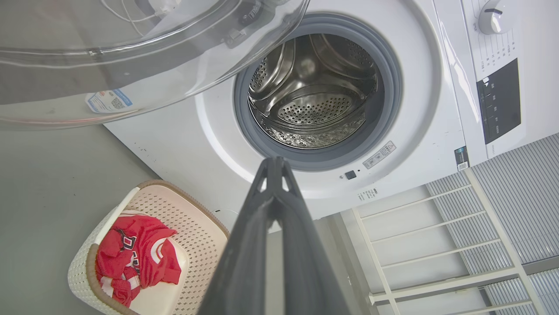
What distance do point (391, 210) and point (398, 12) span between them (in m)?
1.679

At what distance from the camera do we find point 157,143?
1.745 ft

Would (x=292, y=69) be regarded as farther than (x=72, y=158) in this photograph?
Yes

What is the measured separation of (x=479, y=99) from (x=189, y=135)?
0.623m

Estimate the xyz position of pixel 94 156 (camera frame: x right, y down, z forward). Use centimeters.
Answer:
(-44.4, 1.5, 50.1)

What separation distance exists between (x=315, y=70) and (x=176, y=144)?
1.796 feet

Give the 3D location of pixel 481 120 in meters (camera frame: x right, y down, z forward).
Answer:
(0.425, -0.062, 0.431)

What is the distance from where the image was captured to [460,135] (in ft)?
1.468

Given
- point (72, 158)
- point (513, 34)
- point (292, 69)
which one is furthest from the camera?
point (292, 69)

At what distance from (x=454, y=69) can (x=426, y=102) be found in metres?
0.072

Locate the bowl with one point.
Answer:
[131,48]

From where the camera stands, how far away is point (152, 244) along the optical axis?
442 millimetres

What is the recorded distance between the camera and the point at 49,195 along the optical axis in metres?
0.400

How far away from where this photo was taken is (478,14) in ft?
1.097

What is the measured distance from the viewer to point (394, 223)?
1738 millimetres

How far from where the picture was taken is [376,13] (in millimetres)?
357

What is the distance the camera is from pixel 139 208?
0.478 m

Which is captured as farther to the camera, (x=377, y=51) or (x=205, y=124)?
(x=205, y=124)
